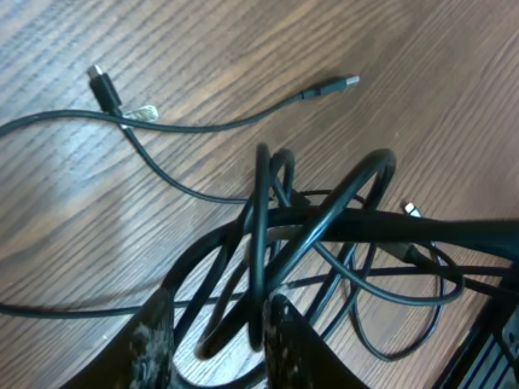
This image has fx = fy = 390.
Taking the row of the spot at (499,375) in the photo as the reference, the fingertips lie above it.
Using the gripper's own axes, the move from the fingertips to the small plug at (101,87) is 75 millimeters to the left, 13 millimeters up and 166 millimeters forward.
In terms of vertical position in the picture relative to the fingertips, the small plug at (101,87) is further up.
